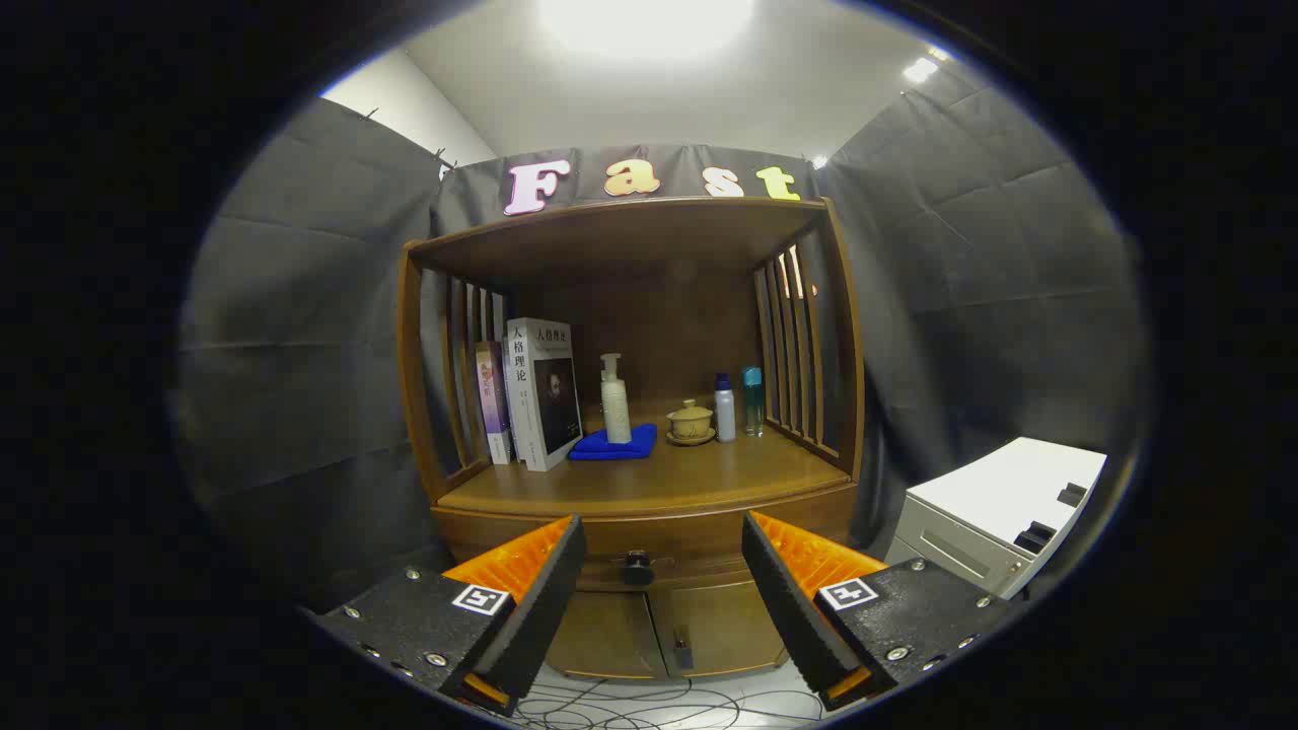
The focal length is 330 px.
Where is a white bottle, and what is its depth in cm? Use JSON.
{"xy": [610, 386], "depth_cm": 57.9}
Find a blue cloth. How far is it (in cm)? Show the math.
Position in the image: (592, 449)
Edges: (570, 451), (655, 439)
Apparent span = sqrt((655 - 570)^2 + (451 - 439)^2) = 86 px
Physical span: about 14.8 cm
Depth = focal length * physical span / apparent span = 330 * 14.8 / 86 = 56.8 cm
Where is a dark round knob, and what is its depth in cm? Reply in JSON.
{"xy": [637, 574], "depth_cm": 29.5}
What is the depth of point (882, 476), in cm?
99.5
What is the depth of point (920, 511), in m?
0.396
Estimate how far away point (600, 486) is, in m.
0.411
